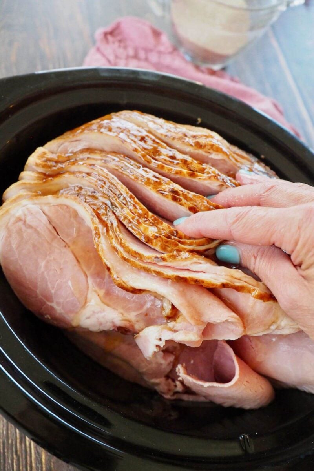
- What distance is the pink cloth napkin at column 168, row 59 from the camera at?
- That's 58.8cm.
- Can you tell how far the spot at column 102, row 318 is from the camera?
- The camera is 36.8cm from the spot at column 102, row 318.
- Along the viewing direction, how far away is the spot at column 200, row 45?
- The camera is 59.2cm from the spot at column 200, row 45.
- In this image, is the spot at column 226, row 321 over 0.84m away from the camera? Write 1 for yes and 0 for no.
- 0
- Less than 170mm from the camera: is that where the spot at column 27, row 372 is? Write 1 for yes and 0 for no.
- 0
